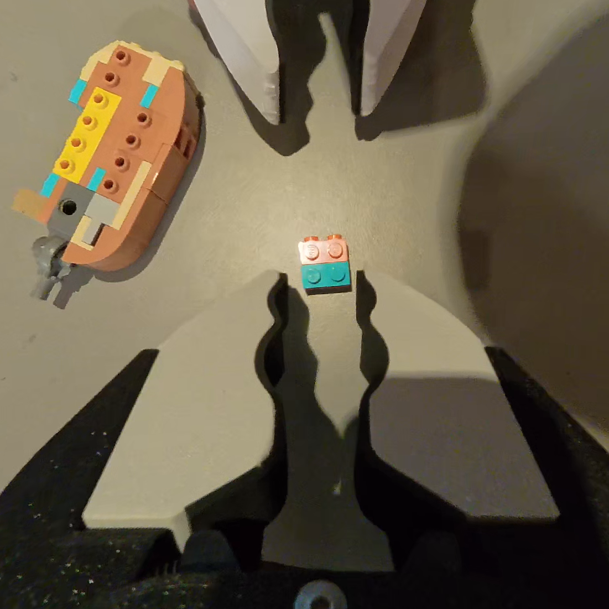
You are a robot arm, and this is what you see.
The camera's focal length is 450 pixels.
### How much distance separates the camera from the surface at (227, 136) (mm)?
165 mm

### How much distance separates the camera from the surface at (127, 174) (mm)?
147 mm

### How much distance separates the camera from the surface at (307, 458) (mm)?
152 mm

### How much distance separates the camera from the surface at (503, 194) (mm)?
154 mm

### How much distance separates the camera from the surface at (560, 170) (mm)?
153 mm

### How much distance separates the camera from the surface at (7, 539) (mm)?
63 mm

